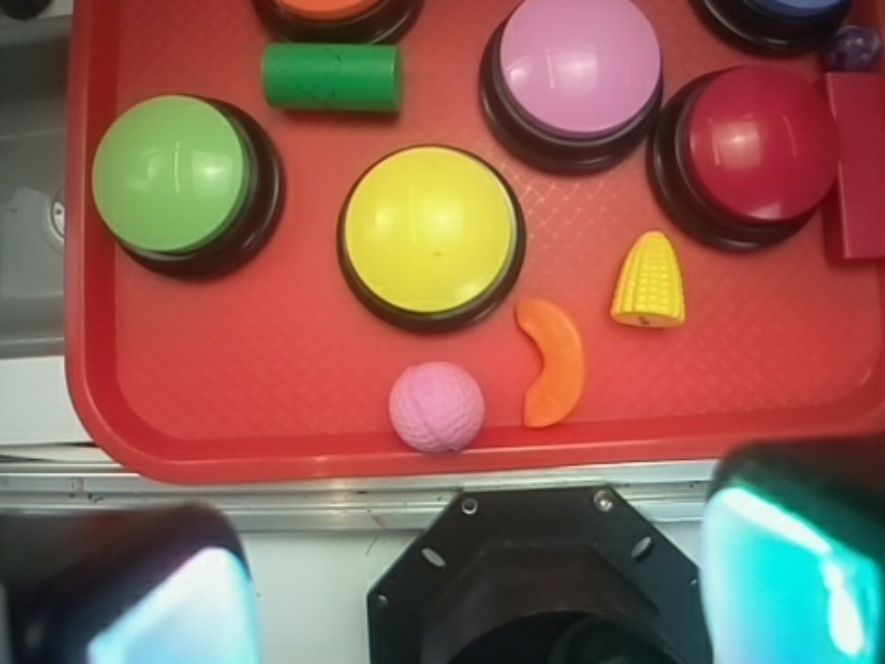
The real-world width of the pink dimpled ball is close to 42 mm.
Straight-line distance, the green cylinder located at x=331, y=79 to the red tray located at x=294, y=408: 154 mm.
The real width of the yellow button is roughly 82 mm.
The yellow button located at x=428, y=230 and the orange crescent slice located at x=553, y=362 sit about 81 mm from each other.
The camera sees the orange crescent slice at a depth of 276 mm.
